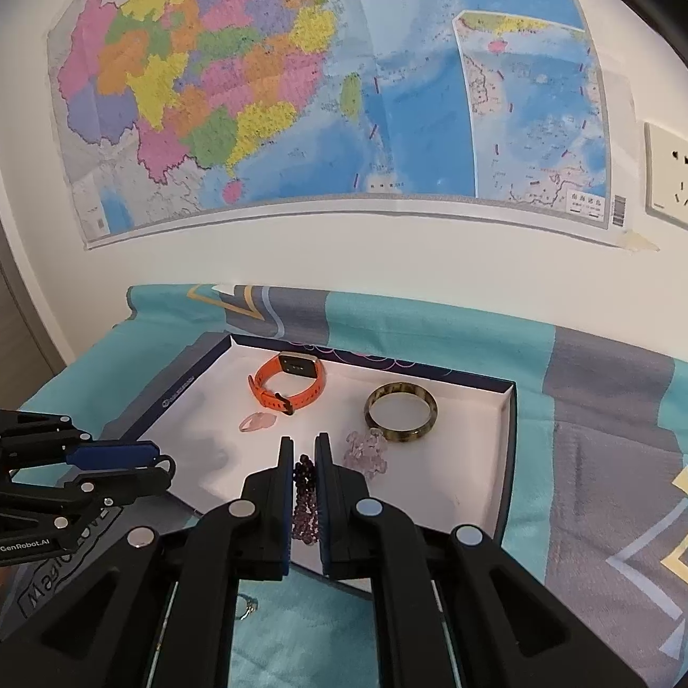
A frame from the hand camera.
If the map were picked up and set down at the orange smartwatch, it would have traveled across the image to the right.
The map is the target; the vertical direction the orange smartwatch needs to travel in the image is up.
